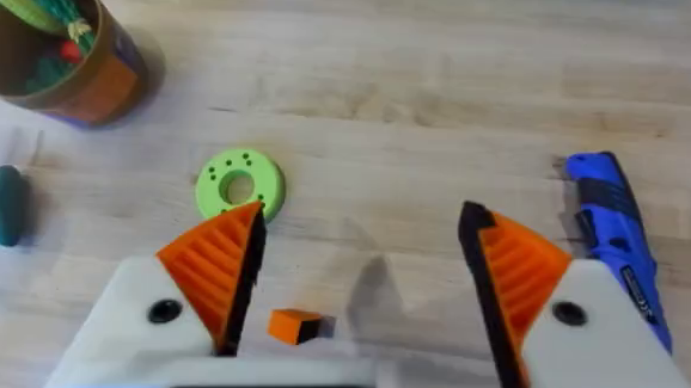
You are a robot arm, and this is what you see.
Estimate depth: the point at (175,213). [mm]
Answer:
The distance from the camera to the point at (175,213) is 471 mm.
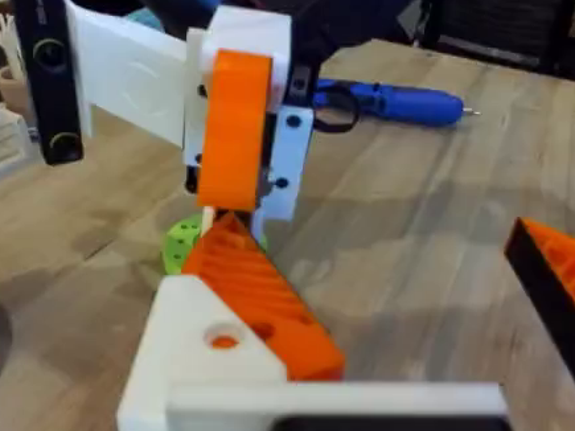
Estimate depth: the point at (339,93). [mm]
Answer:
The distance from the camera to the point at (339,93) is 643 mm.
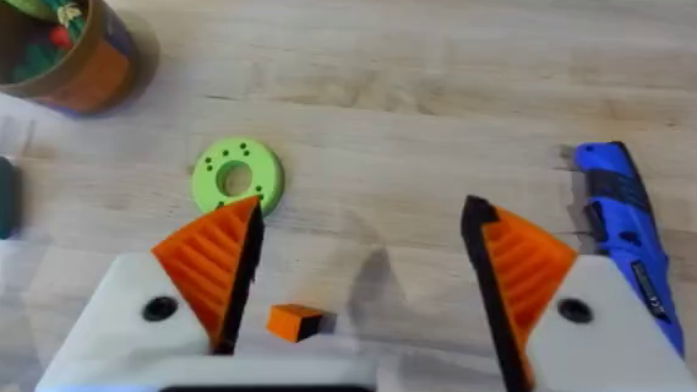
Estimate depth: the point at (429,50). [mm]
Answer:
The distance from the camera to the point at (429,50) is 470 mm.
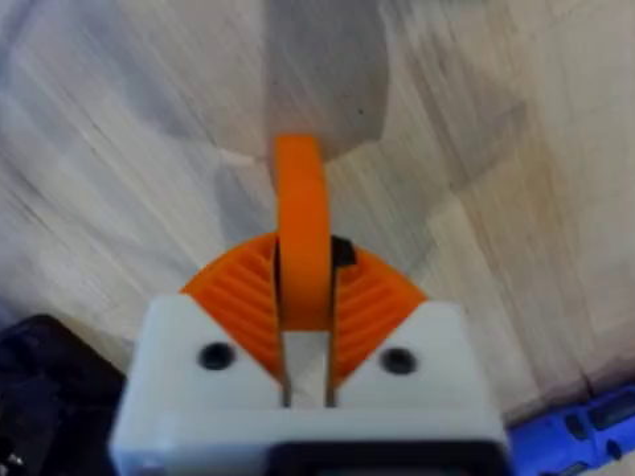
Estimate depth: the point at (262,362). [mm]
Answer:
The distance from the camera to the point at (262,362) is 141 mm.
